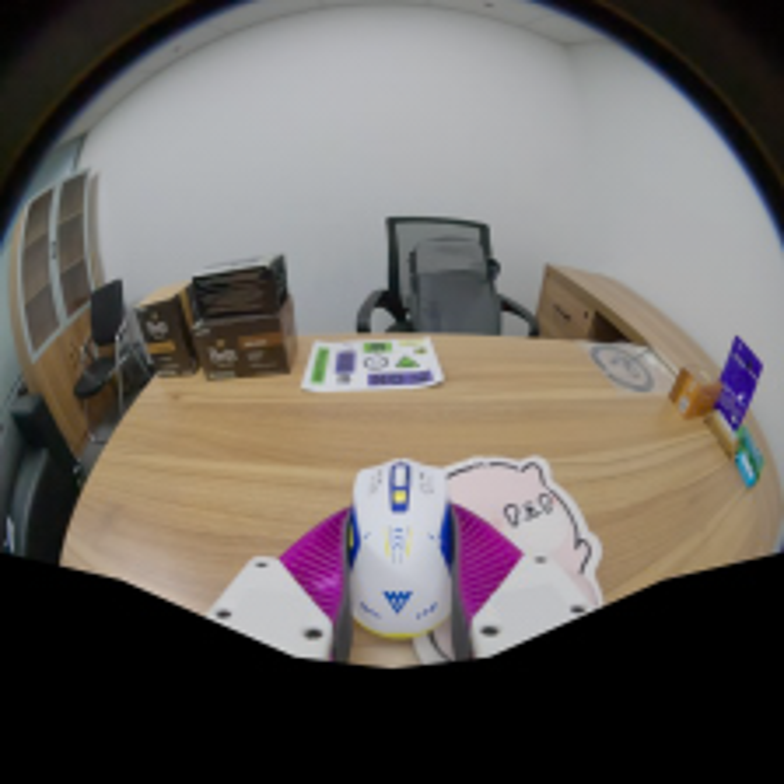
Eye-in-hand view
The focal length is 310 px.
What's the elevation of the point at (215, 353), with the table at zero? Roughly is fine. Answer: 0.05 metres
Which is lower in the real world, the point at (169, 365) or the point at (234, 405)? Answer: the point at (234, 405)
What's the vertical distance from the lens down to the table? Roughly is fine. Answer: 0.26 metres
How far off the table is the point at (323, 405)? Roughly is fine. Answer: 0.00 metres
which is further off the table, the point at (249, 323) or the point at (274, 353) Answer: the point at (249, 323)
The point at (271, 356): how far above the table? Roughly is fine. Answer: 0.03 metres
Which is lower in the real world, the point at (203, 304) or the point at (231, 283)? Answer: the point at (203, 304)
